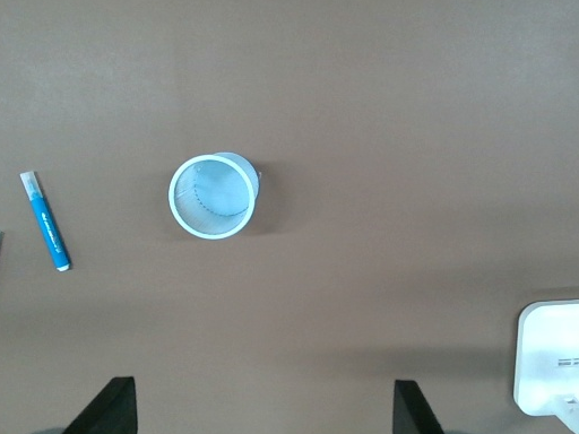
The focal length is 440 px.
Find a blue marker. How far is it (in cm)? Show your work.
Pixel: (45, 223)
Edges: (26, 172), (65, 270)
Size in pixels = √((65 − 26)² + (270 − 172)²) = 105 px
Physical size ≈ 13.3 cm
Depth = focal length × physical size ÷ size in pixels = 440 × 13.3 ÷ 105 = 55.7 cm
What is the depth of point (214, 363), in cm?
61.2
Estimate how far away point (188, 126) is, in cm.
53.6
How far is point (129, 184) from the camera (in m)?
0.554
